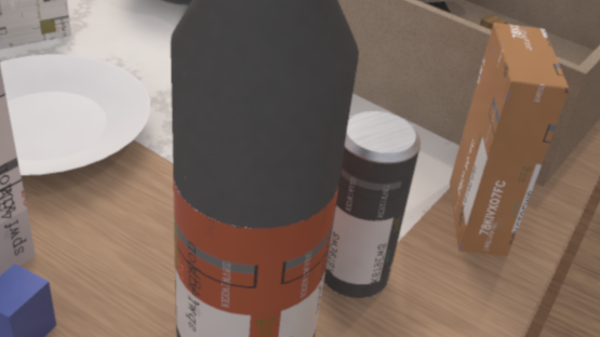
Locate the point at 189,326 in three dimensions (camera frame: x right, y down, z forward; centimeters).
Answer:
(-6.3, 9.1, 41.9)

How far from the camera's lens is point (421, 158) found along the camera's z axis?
2.172 feet

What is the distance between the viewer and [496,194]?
532 millimetres

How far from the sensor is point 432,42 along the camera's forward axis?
25.48 inches

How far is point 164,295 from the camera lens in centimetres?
51.2

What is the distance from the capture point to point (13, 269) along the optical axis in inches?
18.23

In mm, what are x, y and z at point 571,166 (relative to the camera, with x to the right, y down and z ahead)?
(256, -1, 673)

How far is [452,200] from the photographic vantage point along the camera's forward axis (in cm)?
61.5

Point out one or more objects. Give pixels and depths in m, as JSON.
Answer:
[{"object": "can", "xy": [370, 203], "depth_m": 0.461}, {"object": "bottle", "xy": [257, 149], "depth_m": 0.320}, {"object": "plate", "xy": [70, 110], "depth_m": 0.665}]

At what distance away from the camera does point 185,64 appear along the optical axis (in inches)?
12.28

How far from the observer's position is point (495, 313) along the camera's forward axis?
0.53m
